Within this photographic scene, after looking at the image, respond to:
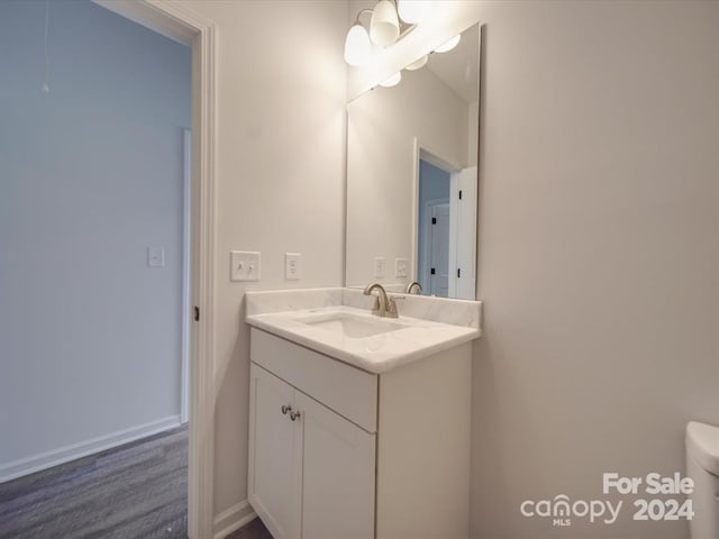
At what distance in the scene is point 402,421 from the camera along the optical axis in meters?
0.76

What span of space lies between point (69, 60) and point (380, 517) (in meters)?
2.47

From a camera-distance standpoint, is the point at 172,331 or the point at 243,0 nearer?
the point at 243,0

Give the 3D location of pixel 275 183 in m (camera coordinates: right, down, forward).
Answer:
(-0.36, -0.37, 1.30)

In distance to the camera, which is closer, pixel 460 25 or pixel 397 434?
pixel 397 434

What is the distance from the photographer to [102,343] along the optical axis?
1.72m

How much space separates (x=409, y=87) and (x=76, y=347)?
215cm

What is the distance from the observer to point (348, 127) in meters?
1.55

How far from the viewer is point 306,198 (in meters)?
1.41

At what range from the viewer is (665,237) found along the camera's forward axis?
72cm

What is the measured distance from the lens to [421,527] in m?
0.83

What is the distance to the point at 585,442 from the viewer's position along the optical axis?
2.76ft

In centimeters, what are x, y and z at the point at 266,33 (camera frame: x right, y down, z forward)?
(-39, -99, 127)

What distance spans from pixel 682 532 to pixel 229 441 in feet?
4.47

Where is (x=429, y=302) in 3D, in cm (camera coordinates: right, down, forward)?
(28, 13, 119)

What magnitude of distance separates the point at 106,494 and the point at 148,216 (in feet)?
4.72

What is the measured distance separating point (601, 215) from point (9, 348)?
247cm

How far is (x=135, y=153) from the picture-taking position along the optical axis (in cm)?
180

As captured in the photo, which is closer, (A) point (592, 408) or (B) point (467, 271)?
(A) point (592, 408)

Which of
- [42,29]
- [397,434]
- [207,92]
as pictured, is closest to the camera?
[397,434]

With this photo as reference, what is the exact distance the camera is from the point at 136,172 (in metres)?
1.80

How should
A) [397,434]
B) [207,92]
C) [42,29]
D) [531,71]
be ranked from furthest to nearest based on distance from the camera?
[42,29], [207,92], [531,71], [397,434]

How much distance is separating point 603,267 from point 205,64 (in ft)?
4.76
